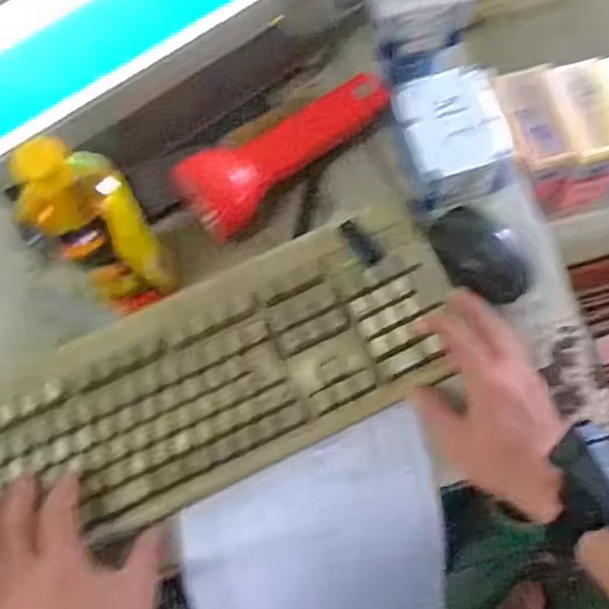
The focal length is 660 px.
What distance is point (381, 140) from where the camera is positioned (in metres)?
0.647

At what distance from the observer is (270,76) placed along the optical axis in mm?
683

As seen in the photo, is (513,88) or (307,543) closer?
(307,543)

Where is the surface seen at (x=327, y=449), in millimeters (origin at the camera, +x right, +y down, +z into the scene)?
(20, 120, 539)

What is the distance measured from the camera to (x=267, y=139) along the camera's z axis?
23.73 inches

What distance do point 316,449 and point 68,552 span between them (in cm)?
20.0

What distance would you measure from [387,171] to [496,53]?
0.355 meters

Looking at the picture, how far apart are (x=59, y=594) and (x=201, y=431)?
155mm

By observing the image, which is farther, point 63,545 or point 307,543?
point 307,543

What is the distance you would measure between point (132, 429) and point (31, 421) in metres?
0.085

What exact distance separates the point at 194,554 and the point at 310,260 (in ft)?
0.848

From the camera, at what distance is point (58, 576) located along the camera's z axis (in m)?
0.462

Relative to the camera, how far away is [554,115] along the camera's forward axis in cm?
77.9

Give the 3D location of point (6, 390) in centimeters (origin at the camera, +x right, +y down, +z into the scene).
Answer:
(-24.5, 7.2, 55.2)

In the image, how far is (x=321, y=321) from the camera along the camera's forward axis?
0.562 meters

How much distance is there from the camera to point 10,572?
488 millimetres

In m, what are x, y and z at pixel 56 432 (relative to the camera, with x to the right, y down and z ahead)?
(-0.201, 0.105, 0.541)

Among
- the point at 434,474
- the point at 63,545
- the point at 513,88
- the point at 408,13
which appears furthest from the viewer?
the point at 513,88

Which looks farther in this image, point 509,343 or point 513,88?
point 513,88

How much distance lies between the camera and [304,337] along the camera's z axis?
560 millimetres

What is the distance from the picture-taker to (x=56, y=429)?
0.542 m

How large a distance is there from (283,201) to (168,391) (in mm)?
213

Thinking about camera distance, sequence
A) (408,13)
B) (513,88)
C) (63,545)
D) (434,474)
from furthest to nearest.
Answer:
(513,88)
(408,13)
(434,474)
(63,545)
